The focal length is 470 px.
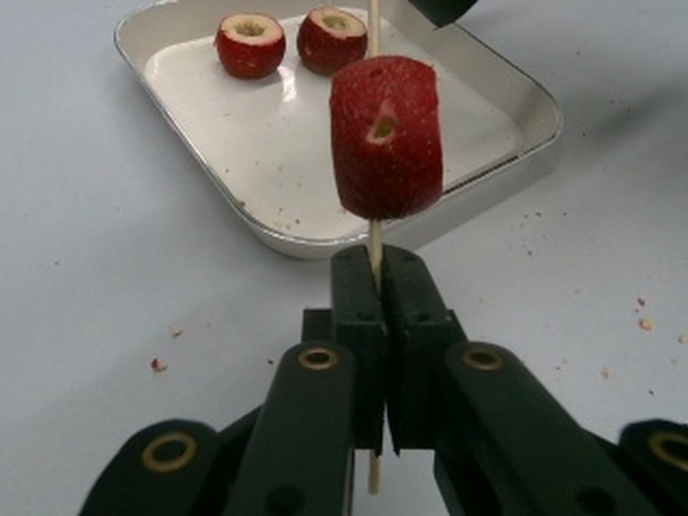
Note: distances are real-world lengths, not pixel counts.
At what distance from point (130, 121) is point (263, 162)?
0.06 meters

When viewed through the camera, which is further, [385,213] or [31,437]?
[31,437]

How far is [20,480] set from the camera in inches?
4.22

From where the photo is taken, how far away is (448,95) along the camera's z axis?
0.730 feet

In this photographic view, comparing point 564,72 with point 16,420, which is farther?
point 564,72

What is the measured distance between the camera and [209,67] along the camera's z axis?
0.678 feet

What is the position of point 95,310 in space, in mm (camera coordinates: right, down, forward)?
(-74, 16, 135)

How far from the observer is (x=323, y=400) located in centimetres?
6.1

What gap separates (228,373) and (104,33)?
18.1 cm

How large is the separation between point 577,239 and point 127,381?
0.544 feet

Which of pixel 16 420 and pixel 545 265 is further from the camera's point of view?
pixel 545 265

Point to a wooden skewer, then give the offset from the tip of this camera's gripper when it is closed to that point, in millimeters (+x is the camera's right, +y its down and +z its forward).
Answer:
[375,252], offset (1, -9, -19)

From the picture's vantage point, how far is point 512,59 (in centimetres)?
25.8

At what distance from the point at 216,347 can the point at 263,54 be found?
0.13m

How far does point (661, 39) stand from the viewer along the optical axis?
298mm

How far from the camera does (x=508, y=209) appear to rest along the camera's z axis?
0.19 m

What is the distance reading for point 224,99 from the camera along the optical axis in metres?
0.20

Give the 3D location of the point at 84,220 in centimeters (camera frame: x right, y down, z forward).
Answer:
(-8.7, -1.3, 15.3)
